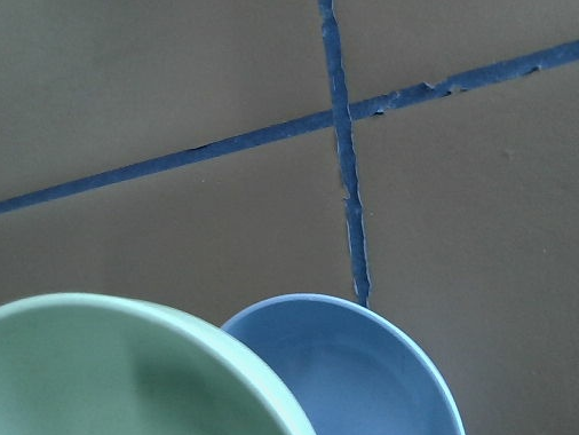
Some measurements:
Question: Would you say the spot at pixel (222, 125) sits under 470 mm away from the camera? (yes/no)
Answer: Yes

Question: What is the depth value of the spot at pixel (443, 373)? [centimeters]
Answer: 25.6 cm

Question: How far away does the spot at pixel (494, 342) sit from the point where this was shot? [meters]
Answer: 0.249 m

